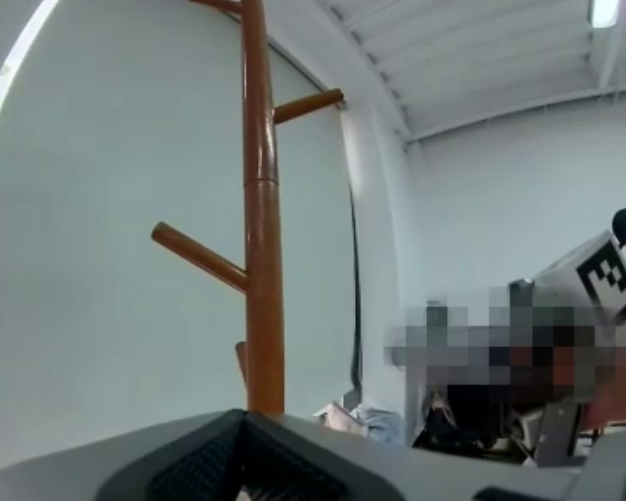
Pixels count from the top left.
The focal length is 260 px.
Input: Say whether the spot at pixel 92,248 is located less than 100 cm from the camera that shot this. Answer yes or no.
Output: Yes.
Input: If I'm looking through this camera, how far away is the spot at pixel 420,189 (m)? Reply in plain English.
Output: The spot at pixel 420,189 lies at roughly 2.560 m from the camera.
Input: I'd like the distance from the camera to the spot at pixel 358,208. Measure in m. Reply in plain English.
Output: The distance between the lens and the spot at pixel 358,208 is 1.762 m.
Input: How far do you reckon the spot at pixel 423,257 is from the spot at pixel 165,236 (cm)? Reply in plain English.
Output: The 3D distance between the spot at pixel 423,257 and the spot at pixel 165,236 comes to 250.1 cm.
